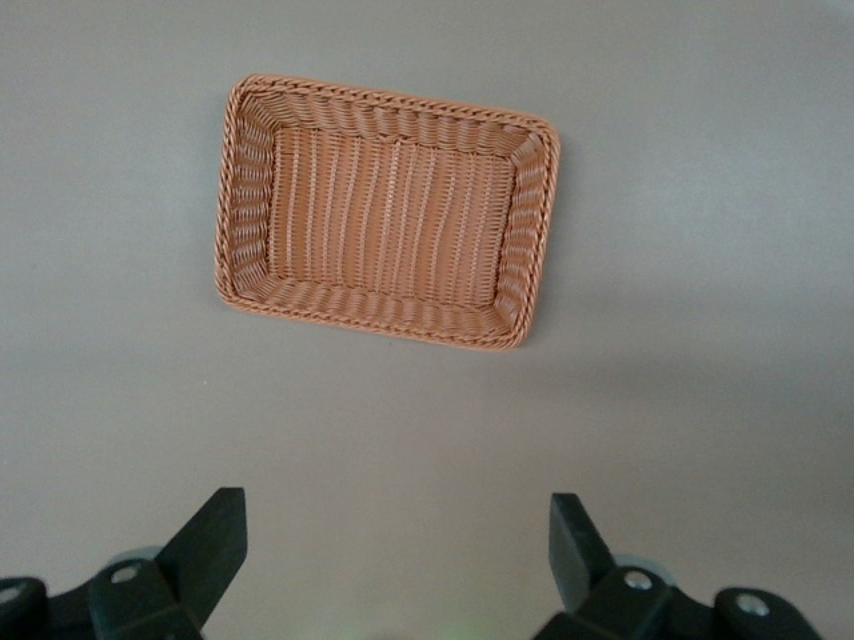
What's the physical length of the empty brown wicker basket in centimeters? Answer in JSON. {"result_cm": 34.6}
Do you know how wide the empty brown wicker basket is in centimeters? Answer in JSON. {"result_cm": 24.5}
